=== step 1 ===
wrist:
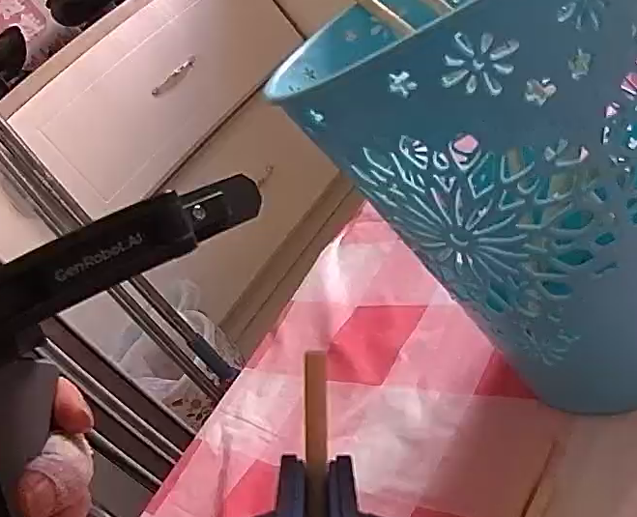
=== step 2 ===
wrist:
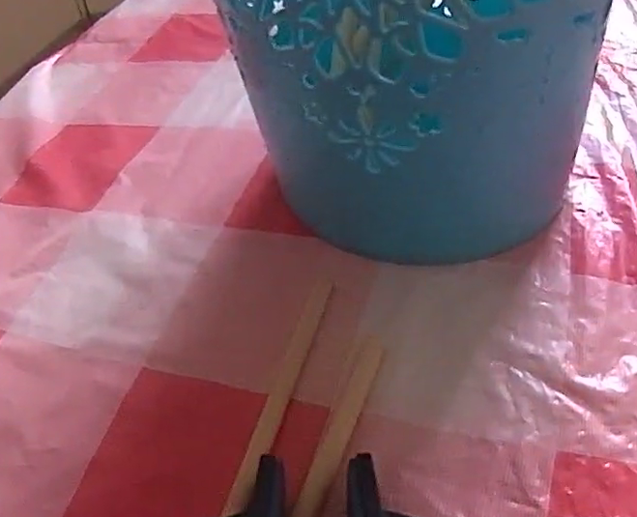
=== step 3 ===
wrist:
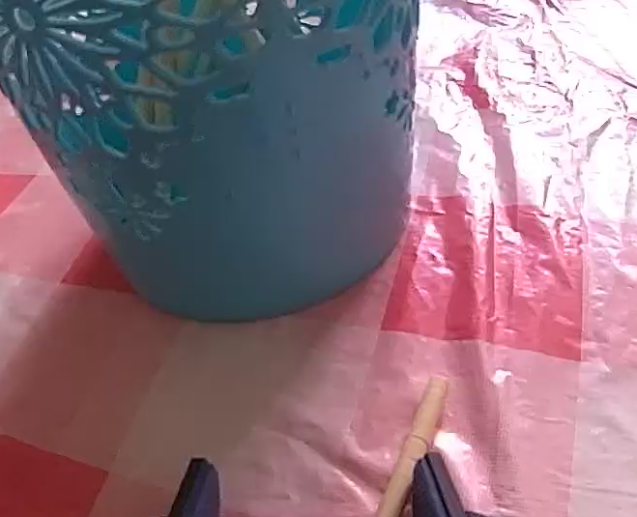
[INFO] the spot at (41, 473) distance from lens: 14 centimeters
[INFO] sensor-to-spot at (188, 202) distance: 13 centimeters
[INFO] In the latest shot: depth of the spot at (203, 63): 10 centimeters
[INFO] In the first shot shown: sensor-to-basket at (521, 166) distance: 14 centimeters
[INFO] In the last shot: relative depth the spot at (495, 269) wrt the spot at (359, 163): 2 centimeters
